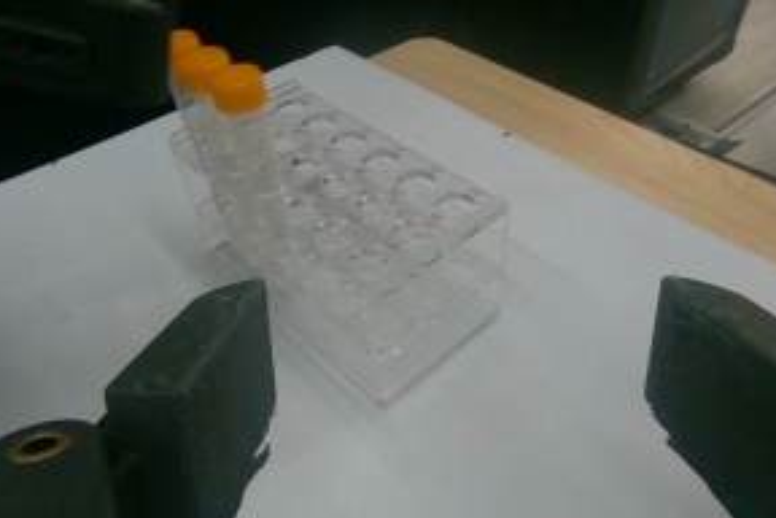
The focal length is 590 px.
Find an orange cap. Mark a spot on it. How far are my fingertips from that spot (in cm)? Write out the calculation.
Where the fingertips would meet: pixel (466, 357), depth ≈ 11.2 cm
Orange cap: pixel (241, 93), depth ≈ 22.1 cm
Forward = object depth − fingertip depth = 22.1 − 11.2 = 10.9 cm
Right of the fingertips ≈ -7.6 cm
Down from the fingertips ≈ -9.4 cm
Distance = √(forward² + right² + down²) = √(10.9² + (-7.6)² + (-9.4)²) = 16.3 cm
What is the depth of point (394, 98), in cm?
44.7
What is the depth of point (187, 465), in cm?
6.9
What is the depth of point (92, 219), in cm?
36.2
